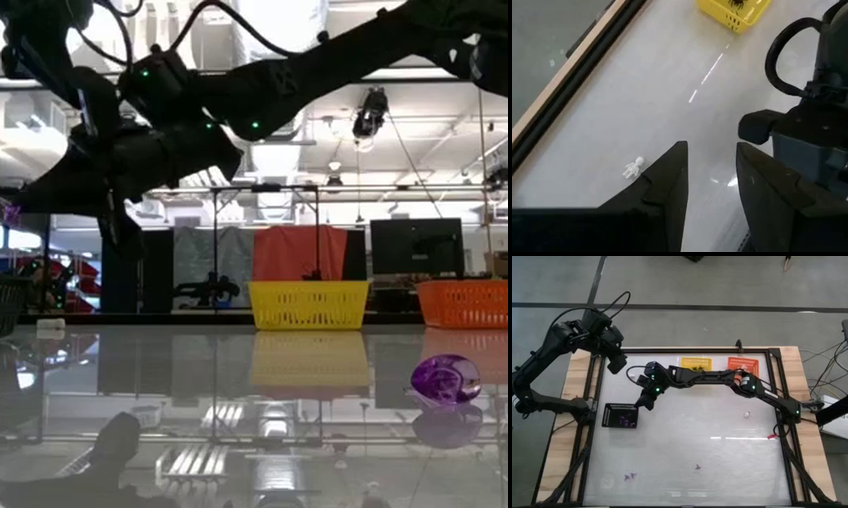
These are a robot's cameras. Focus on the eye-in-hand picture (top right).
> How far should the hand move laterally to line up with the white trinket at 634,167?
8.9 cm to the left.
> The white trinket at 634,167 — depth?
37.2 cm.
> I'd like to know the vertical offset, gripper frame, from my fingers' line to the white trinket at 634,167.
15.1 cm down.
